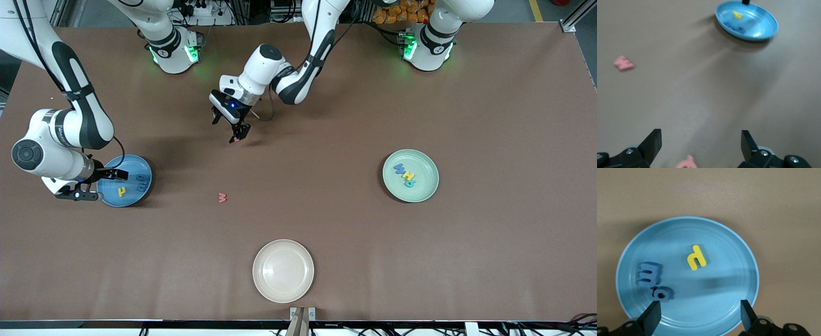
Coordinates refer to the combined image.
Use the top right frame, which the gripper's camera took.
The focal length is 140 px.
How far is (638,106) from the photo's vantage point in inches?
9.28

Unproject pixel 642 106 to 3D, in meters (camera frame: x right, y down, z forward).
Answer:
(-0.118, 0.037, 0.237)

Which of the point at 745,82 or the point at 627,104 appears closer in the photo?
the point at 627,104

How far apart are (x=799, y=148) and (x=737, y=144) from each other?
114 mm

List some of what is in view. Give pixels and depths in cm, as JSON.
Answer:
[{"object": "pink letter", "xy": [686, 163], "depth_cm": 19.6}]

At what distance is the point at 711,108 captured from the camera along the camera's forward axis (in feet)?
0.839

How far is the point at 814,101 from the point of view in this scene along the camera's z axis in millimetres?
303

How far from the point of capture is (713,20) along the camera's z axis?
419 mm

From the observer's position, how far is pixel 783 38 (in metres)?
0.421

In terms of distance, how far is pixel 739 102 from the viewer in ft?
0.894

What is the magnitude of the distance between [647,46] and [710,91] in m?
0.185

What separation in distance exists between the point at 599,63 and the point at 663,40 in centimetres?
14.4

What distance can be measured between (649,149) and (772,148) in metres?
0.203

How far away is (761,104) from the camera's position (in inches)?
10.93

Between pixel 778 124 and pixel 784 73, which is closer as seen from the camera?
pixel 778 124

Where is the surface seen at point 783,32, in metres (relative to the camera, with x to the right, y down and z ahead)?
(0.242, -0.175, 0.442)

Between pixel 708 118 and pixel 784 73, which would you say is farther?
pixel 784 73

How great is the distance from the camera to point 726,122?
9.63 inches
